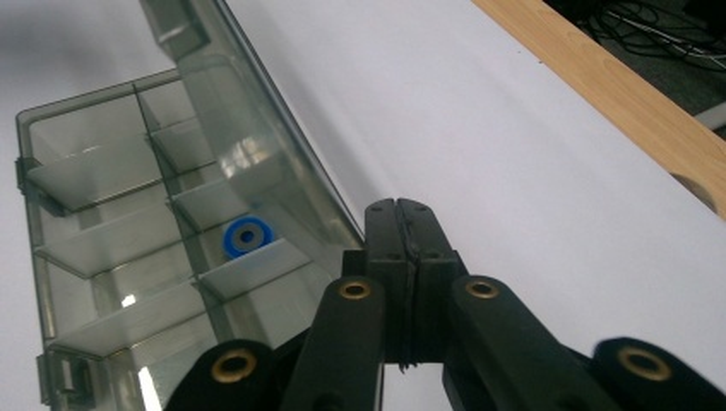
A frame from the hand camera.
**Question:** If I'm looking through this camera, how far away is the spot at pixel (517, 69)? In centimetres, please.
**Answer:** 31.7 centimetres.

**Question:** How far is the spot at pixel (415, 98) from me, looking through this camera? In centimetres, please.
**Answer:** 29.6 centimetres.

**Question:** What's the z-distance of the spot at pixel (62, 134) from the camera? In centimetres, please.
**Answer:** 23.6 centimetres.

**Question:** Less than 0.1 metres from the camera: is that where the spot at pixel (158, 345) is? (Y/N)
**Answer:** N.

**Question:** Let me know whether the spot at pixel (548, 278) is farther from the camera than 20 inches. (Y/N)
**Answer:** N.

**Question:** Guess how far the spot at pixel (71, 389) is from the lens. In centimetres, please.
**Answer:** 16.2 centimetres.

